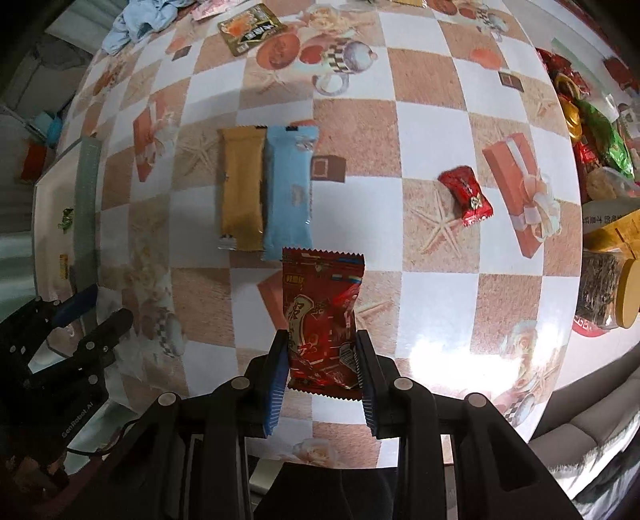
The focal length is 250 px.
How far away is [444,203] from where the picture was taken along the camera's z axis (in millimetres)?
171

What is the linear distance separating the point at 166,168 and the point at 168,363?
204 mm

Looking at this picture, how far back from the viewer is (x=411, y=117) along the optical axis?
16.5cm

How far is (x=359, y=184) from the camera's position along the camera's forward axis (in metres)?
0.177

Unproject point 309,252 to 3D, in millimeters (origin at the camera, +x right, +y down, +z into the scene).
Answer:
(-6, -10, 115)

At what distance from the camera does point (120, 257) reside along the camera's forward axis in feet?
0.690

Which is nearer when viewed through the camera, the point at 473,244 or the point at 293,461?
the point at 473,244

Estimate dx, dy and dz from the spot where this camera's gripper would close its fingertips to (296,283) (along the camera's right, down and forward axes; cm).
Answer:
(-1.3, -3.2, -1.3)

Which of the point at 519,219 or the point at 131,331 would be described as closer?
the point at 519,219

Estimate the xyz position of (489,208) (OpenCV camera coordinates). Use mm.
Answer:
(137, -53, 164)

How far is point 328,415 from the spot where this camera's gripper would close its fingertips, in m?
0.123

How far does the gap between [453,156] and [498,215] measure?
0.062 m

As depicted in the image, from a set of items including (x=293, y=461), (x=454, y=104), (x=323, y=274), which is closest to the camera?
(x=323, y=274)

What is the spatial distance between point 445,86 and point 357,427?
33.1 cm

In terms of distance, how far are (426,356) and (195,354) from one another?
8.47 inches

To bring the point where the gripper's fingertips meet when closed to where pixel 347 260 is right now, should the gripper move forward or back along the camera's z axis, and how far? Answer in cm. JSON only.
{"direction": "back", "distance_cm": 2.4}

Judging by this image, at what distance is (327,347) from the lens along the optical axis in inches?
4.32

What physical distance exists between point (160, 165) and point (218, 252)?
4.60 inches

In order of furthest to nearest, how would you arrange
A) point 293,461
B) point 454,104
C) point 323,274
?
point 293,461
point 454,104
point 323,274

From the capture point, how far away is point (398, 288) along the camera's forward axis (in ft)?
0.603

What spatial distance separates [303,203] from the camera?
0.560ft

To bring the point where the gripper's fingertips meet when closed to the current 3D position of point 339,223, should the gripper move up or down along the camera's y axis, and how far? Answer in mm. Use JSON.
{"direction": "up", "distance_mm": 73}

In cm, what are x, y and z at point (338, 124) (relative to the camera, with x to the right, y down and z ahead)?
(1.3, -11.9, 17.2)

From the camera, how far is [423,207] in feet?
0.571

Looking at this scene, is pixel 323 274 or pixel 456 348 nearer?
pixel 323 274

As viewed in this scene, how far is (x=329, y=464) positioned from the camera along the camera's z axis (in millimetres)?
213

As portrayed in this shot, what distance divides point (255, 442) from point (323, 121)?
32.3 centimetres
